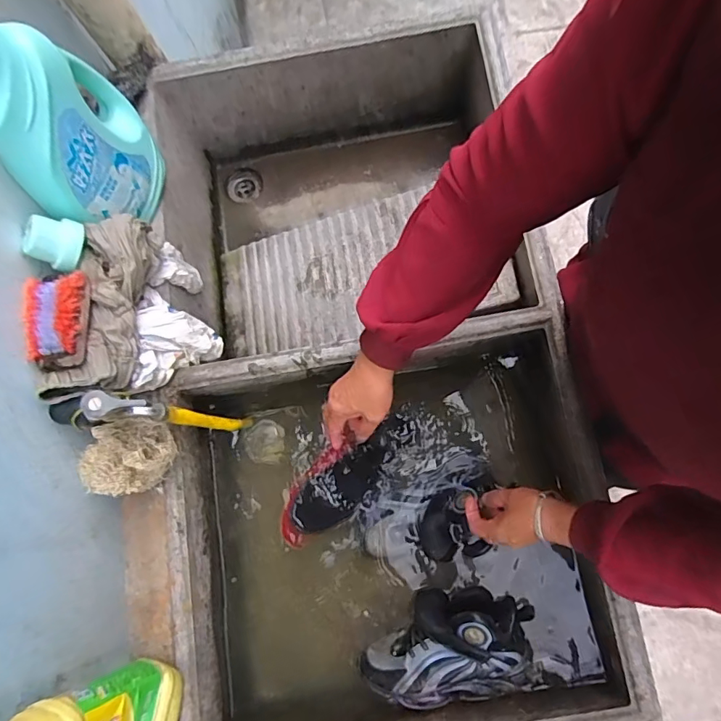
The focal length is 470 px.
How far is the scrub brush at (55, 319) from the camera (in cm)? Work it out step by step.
Opposite edges: (55, 276), (55, 368)
Actual size across the view ≈ 10.2 cm
Apparent size = 368 - 276 = 92 px
Depth = focal length * actual size / apparent size = 470 * 10.2 / 92 = 52.1 cm
